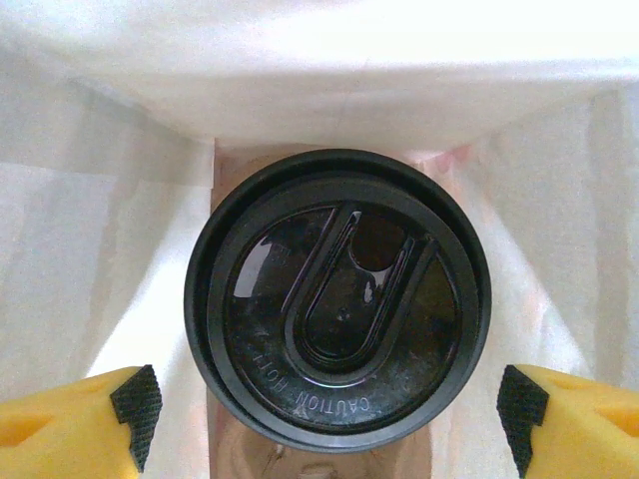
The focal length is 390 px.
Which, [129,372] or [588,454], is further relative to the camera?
[129,372]

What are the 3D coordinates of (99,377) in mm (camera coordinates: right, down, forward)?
(-48, 30, 85)

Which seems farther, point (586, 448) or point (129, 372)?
point (129, 372)

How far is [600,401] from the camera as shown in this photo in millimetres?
70

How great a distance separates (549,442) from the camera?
0.243 ft

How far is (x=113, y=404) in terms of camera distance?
0.252 ft

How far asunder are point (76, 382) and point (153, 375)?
0.054ft

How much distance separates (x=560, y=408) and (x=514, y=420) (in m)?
0.019

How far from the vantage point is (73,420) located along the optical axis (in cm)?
6.7

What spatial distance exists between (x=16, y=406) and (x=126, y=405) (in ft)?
0.061

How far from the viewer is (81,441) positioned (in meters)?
0.067

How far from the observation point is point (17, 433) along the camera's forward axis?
2.78 inches

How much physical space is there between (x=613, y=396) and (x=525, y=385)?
0.015 metres

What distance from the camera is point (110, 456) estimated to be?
0.076 m

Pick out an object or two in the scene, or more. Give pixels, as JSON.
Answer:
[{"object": "takeout coffee", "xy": [339, 304]}]

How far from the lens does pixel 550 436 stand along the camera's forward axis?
7.4cm

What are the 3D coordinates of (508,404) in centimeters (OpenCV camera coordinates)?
(4.4, 3.8, 9.0)
